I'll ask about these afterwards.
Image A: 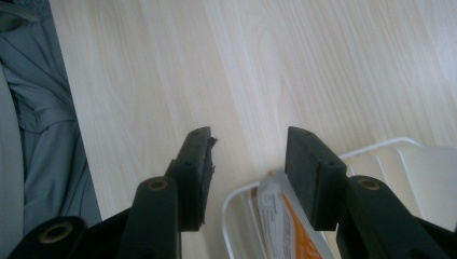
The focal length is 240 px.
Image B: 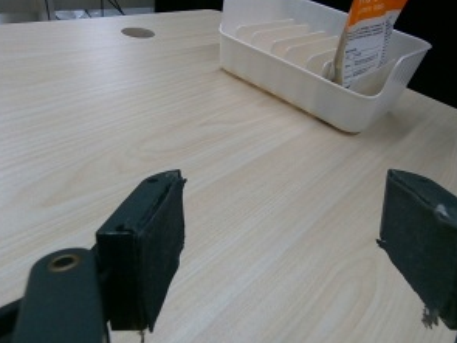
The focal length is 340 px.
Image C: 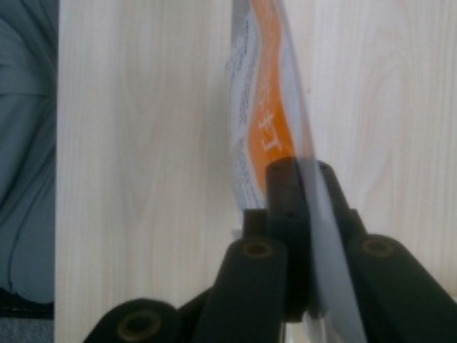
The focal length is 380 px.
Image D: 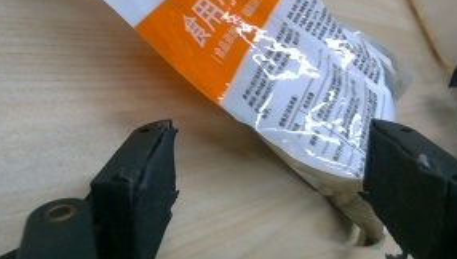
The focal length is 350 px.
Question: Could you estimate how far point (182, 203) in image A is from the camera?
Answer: 74 millimetres

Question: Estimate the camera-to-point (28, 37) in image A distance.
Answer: 339 millimetres

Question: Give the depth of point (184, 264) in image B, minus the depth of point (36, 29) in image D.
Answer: 80 millimetres

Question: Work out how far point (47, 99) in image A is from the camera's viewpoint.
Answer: 315 millimetres

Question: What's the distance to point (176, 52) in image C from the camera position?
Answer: 288 millimetres

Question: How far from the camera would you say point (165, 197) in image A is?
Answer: 64 millimetres

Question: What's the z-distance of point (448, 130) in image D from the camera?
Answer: 282 millimetres

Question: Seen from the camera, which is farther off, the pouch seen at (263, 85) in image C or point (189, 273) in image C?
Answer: Point (189, 273) in image C

